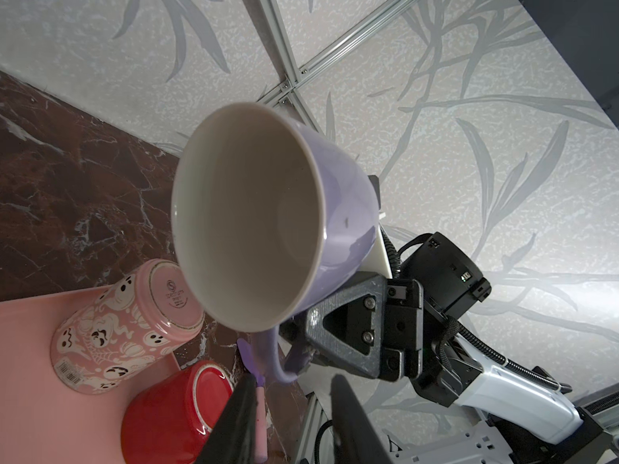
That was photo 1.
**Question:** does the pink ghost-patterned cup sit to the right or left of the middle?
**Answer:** left

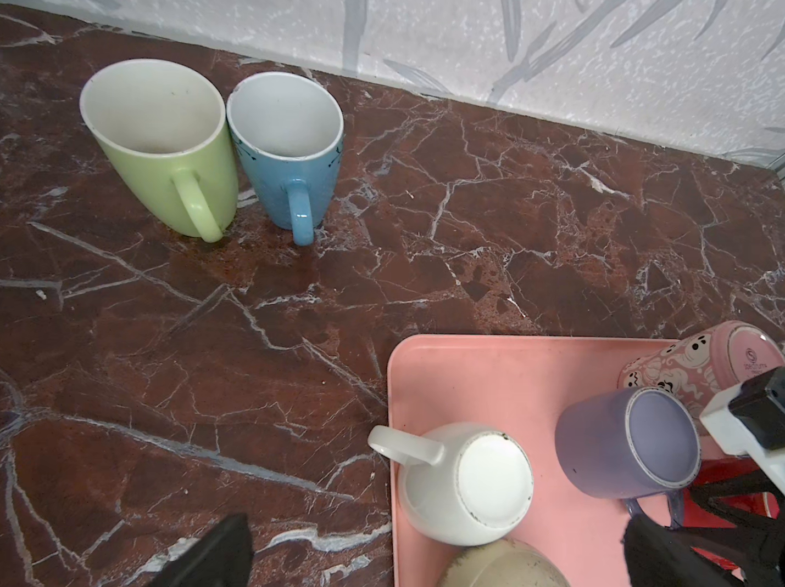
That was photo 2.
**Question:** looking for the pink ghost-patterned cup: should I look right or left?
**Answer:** right

